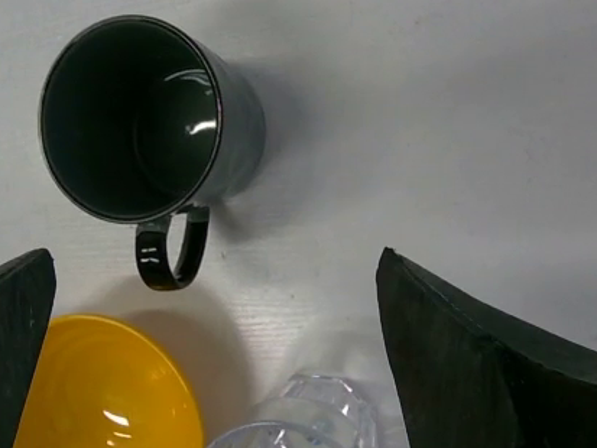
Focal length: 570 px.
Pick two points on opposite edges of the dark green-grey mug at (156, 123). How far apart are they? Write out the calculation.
True size ≈ 8.8 cm
Edges: (93, 214), (208, 51)
Apparent size = √((208 - 93)² + (214 - 51)²) = 199 px
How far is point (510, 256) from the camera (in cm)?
28.2
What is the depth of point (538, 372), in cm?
7.4
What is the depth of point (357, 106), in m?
0.303
